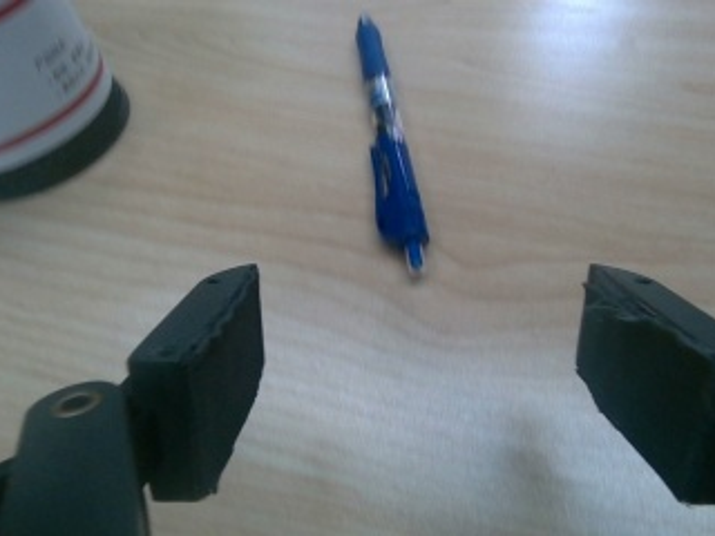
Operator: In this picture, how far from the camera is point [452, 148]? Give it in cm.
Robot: Roughly 18.6 centimeters
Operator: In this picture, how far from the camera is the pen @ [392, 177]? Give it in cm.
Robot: Roughly 17.0 centimeters
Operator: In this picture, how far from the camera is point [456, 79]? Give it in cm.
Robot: Roughly 20.9 centimeters
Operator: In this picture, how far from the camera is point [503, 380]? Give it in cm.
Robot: Roughly 13.5 centimeters
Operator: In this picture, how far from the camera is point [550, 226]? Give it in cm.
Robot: Roughly 16.1 centimeters
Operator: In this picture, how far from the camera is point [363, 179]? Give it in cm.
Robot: Roughly 18.2 centimeters
